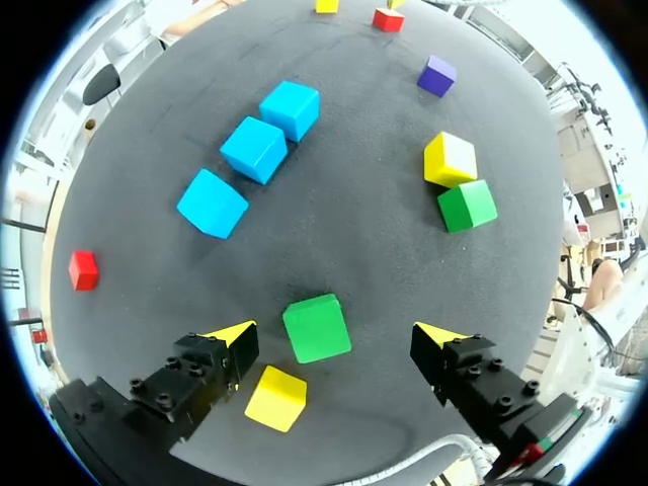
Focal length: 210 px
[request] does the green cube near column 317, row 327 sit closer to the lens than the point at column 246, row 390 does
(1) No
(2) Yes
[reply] 2
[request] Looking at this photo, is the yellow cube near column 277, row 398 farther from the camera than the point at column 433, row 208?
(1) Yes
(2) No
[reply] 2
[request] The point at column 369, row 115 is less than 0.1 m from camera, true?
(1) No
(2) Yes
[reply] 1
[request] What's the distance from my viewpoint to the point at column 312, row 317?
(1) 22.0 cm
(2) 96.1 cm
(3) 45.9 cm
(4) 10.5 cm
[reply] 4
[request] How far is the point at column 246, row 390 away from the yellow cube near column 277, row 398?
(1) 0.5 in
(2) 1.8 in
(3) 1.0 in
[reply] 2
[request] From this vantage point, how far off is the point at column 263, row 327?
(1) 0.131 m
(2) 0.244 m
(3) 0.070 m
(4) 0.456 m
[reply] 1
